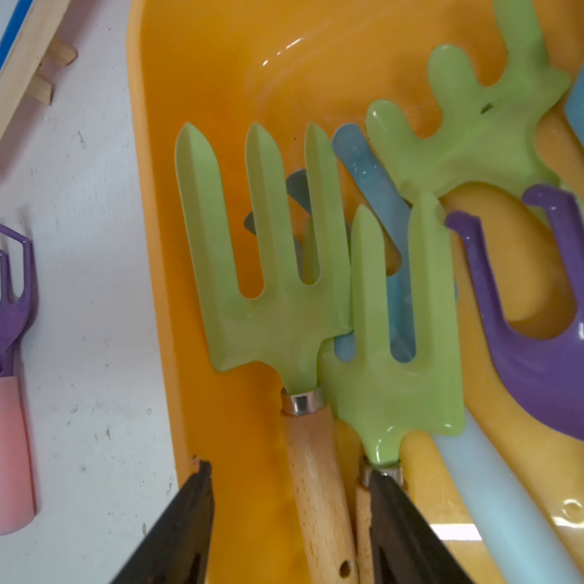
How far is the light green hand rake at (273, 328) from where the fingertips are? Answer: around 2.4 inches
Where's the purple fork at (4, 322) relative to the claw, left or right? Answer: left
How far forward must the end effector still travel before its fingertips draw level with the pink handle at (11, 483)? Answer: around 4.0 inches
In the direction the gripper is pointing, how far off is the purple fork at (4, 322)? Answer: around 6.7 inches
How much left-right adjustment before the fingers are lined up with the pink handle at (11, 483)? Answer: left 7.7 inches
